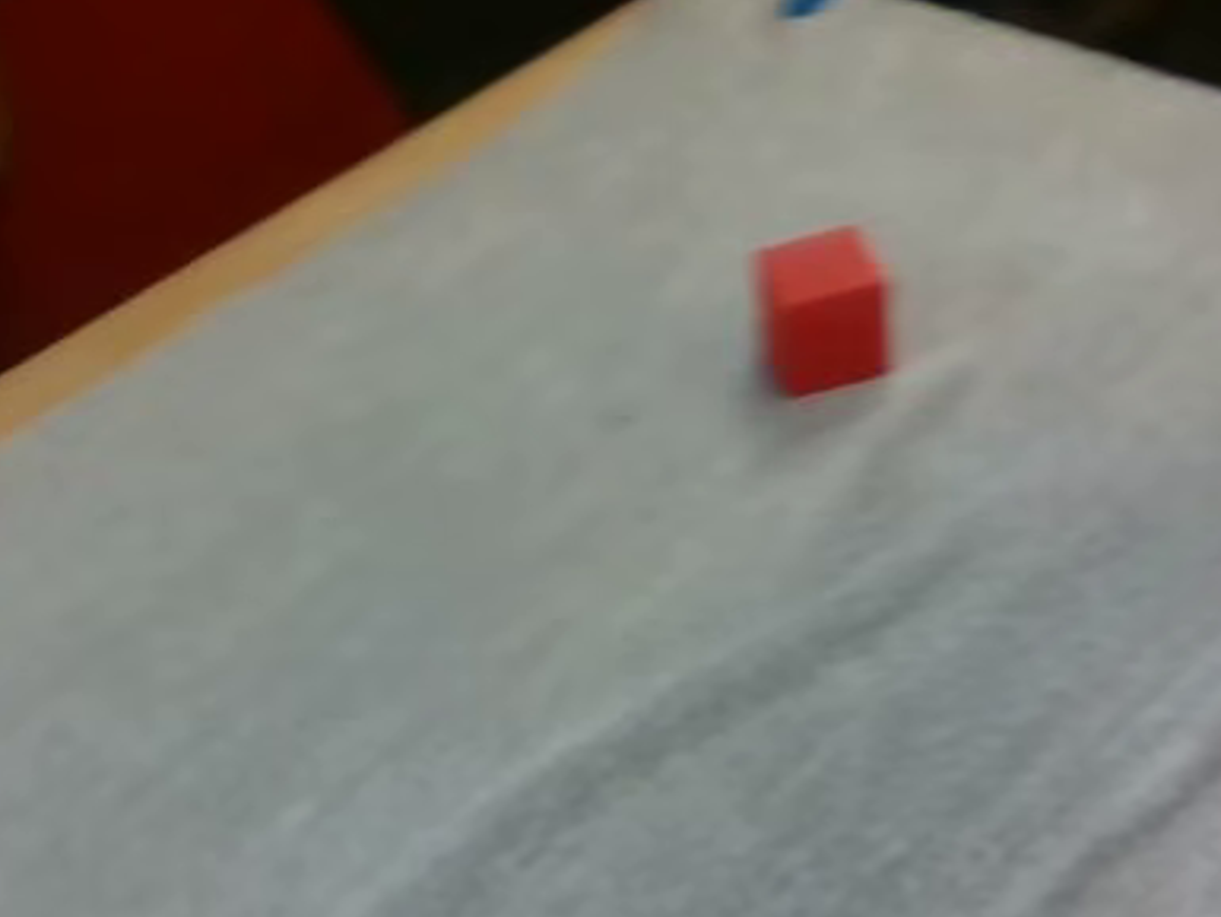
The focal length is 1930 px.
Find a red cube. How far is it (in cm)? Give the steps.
Pixel: (822, 287)
Opposite edges: (813, 236), (838, 384)
Span in the image = √((838 − 813)² + (384 − 236)²) = 150 px
True span ≈ 5.3 cm
Distance = focal length × true span / span in the image = 1930 × 5.3 / 150 = 68.2 cm
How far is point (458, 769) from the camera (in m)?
0.582
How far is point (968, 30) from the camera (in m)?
0.857
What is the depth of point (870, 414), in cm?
67.4
